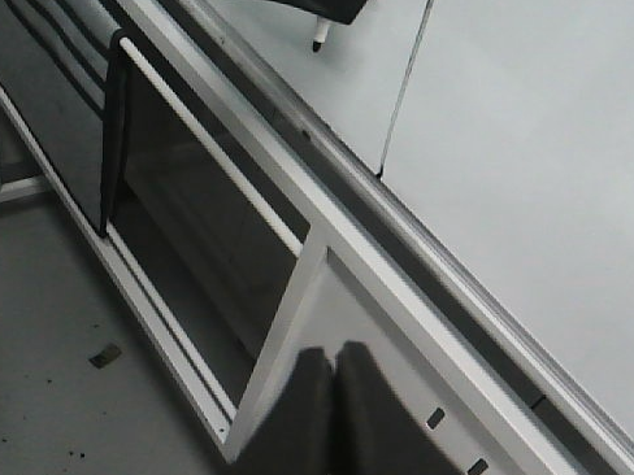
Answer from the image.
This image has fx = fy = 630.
Need depth of the spot at (x=347, y=108) from the camera.
[A] 3 in [B] 15 in [C] 7 in [D] 32 in

[B]

Give me the range from the camera to the spot at (x=437, y=253).
[A] 14 in [B] 9 in [C] 5 in [D] 23 in

[A]

Is the spot at (x=456, y=97) farther from the camera than the spot at (x=83, y=249), or is it the other way around?
[A] the spot at (x=456, y=97) [B] the spot at (x=83, y=249)

[B]

